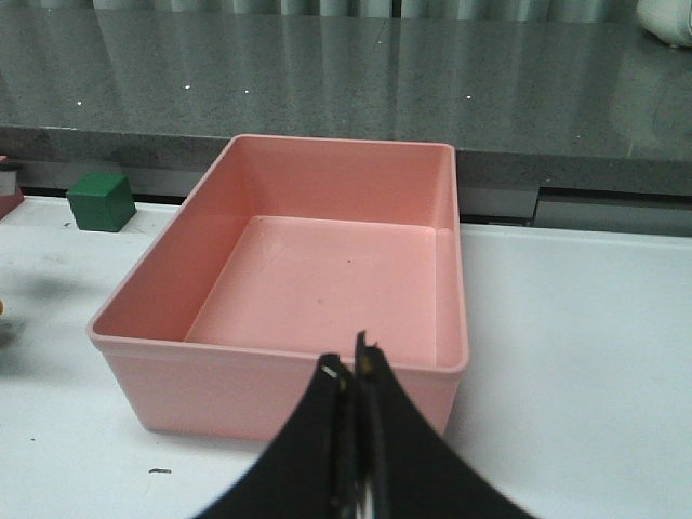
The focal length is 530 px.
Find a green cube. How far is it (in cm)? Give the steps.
Position in the image: (102, 204)
Edges: (101, 173), (101, 230)
Size in pixels = 230 - 173 = 57 px
True size ≈ 6.6 cm
Depth = focal length · true size / size in pixels = 530 · 6.6 / 57 = 61.4 cm
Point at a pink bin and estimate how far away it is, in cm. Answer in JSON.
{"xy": [306, 242], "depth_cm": 58.1}
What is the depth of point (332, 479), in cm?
7.0
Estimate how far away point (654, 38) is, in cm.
90.6
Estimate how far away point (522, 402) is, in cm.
41.0
